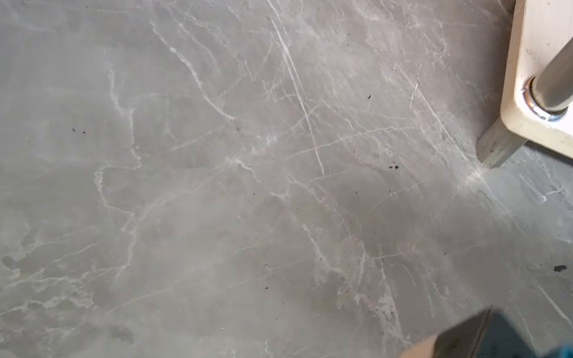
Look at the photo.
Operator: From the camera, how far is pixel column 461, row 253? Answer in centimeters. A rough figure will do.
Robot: 24 cm.
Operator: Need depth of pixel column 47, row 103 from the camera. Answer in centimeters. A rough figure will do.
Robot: 27 cm.
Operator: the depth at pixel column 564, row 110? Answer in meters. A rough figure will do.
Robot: 0.21 m.
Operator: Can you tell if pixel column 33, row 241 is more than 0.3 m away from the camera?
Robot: No.
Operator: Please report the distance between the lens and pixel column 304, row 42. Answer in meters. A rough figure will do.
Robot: 0.31 m.
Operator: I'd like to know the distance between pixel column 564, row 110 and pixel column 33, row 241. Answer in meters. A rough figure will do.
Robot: 0.30 m.
